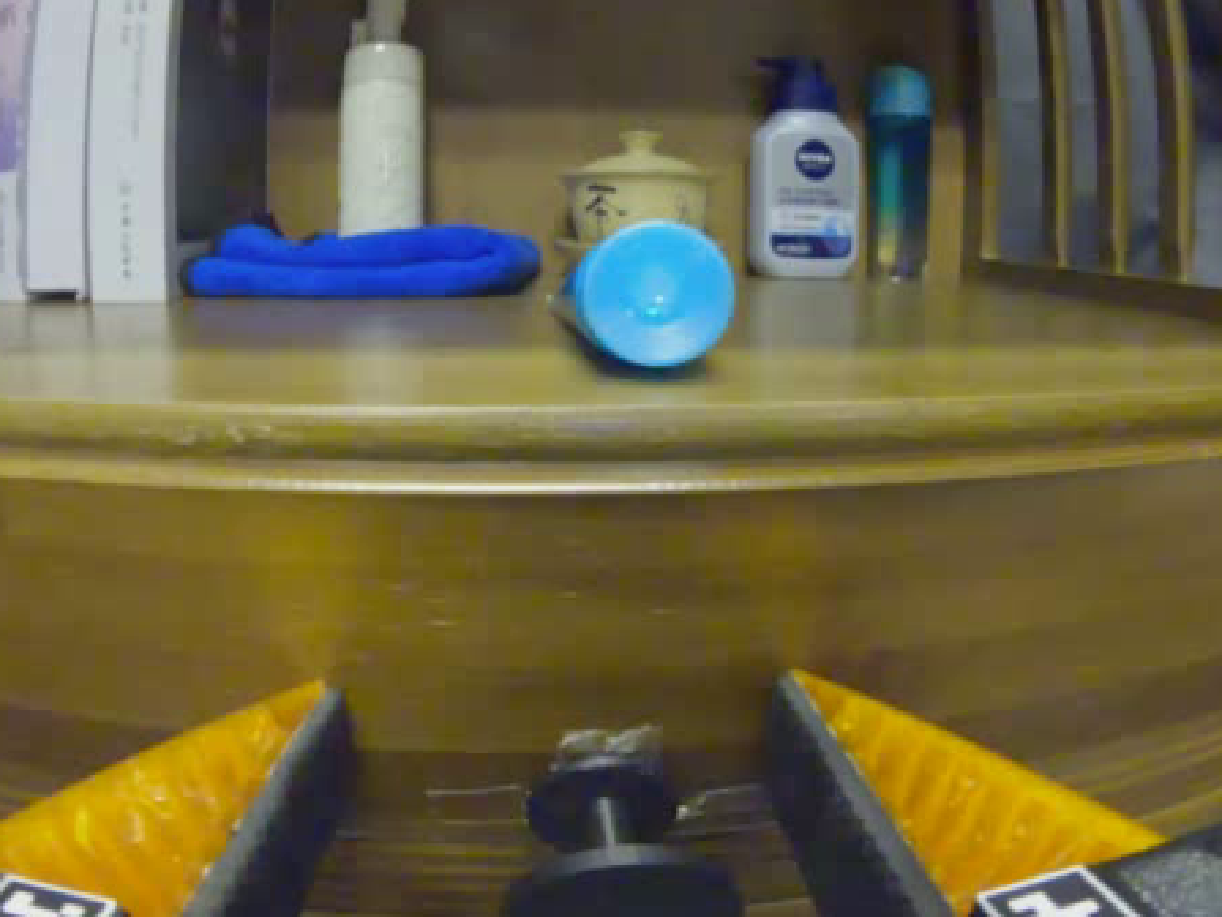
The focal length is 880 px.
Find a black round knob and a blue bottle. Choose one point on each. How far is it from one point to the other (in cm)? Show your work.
Black round knob: pixel (623, 907), depth ~ 9.8 cm
Blue bottle: pixel (647, 301), depth ~ 16.9 cm
Difference across the image ~ 10.0 cm
Depth difference = 16.9 - 9.8 = 7.1 cm
Total distance = sqrt(difference across the image**2 + depth difference**2) = sqrt(10.0**2 + 7.1**2) = 12.3 cm
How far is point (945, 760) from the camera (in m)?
0.107
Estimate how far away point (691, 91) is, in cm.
47.5
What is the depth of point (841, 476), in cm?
13.8
